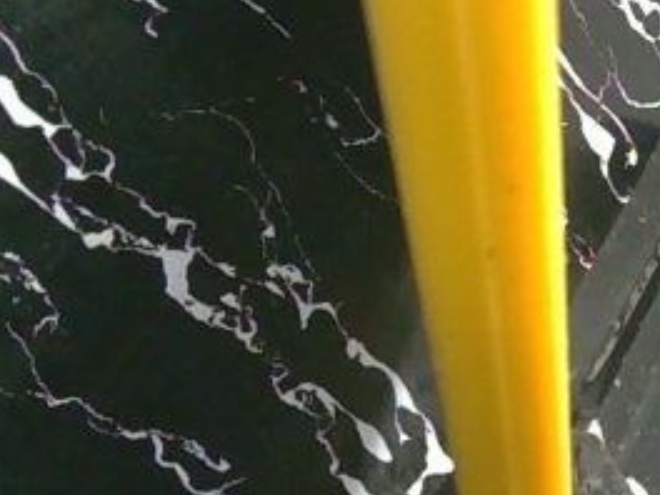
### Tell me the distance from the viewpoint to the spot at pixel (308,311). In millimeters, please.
Around 311 mm.

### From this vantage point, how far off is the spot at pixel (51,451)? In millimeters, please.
About 260 mm from the camera.

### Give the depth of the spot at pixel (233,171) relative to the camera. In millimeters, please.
309 mm, roughly.

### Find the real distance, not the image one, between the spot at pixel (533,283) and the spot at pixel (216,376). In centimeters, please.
About 24.2 cm, straight-line.

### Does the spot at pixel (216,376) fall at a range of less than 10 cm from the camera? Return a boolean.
False

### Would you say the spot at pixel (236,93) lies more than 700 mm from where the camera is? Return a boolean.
False

